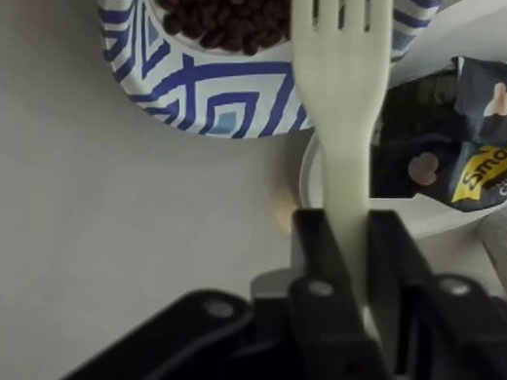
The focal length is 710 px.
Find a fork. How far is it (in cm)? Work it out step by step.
Location: (340, 62)
Edges: (297, 92), (384, 93)
Apparent span = √((384 - 297)² + (93 - 92)²) = 87 px
Actual span ≈ 2.0 cm
Distance from the camera = focal length × actual span / apparent span = 710 × 2.0 / 87 = 16.3 cm
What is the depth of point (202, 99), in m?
0.319
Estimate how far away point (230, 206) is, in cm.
46.0
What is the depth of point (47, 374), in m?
0.559
